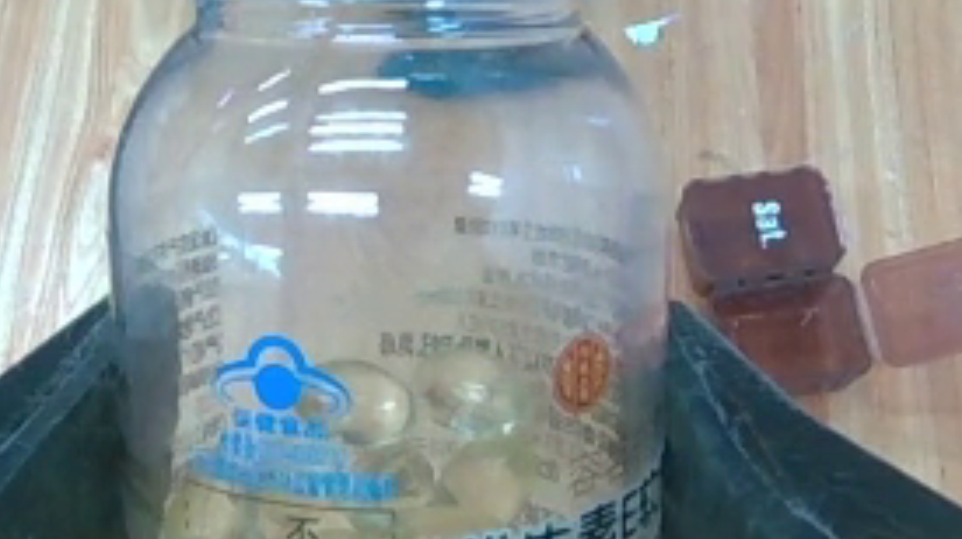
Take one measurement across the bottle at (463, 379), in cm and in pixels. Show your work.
Real size ≈ 4.5 cm
Edges: (127, 379), (659, 379)
Apparent size = 659 - 127 = 532 px
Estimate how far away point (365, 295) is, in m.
0.103
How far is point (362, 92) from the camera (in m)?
0.105
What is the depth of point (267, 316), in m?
0.105
